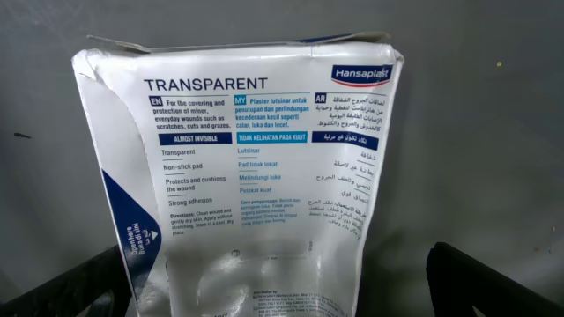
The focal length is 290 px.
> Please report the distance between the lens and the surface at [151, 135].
84 mm
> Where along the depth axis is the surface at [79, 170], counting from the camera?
96 mm
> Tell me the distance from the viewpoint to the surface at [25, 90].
85 mm
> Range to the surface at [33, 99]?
86 mm
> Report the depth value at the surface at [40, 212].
98 mm
